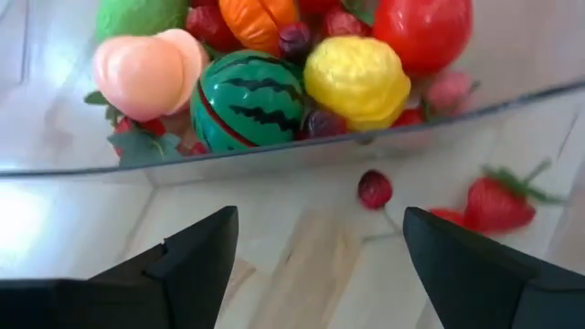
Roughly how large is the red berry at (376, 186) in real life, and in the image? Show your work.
Actual size: about 2.0 cm
Endpoints: (361, 202), (386, 177)
Apparent size = sqrt((386 - 361)^2 + (202 - 177)^2) = 35 px
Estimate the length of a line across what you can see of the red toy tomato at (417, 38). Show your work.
Actual size: about 4.7 cm
Endpoints: (377, 38), (468, 38)
Apparent size = 468 - 377 = 91 px
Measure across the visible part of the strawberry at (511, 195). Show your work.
Actual size: about 2.9 cm
Endpoints: (509, 171), (515, 227)
Apparent size = sqrt((515 - 509)^2 + (227 - 171)^2) = 56 px
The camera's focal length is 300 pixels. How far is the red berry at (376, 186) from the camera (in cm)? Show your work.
Distance = focal length * actual size / apparent size = 300 * 2.0 / 35 = 17.1 cm
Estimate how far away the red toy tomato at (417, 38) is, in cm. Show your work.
Distance = focal length * actual size / apparent size = 300 * 4.7 / 91 = 15.5 cm
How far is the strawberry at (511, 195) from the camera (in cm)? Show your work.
Distance = focal length * actual size / apparent size = 300 * 2.9 / 56 = 15.5 cm
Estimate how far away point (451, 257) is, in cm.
7.9
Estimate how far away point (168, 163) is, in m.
0.183
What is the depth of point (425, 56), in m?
0.158
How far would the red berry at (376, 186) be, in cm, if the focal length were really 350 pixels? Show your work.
Distance = focal length * actual size / apparent size = 350 * 2.0 / 35 = 20.0 cm
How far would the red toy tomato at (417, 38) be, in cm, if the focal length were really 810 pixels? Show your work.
Distance = focal length * actual size / apparent size = 810 * 4.7 / 91 = 41.8 cm
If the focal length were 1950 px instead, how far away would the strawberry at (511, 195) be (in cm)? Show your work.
Distance = focal length * actual size / apparent size = 1950 * 2.9 / 56 = 101.0 cm
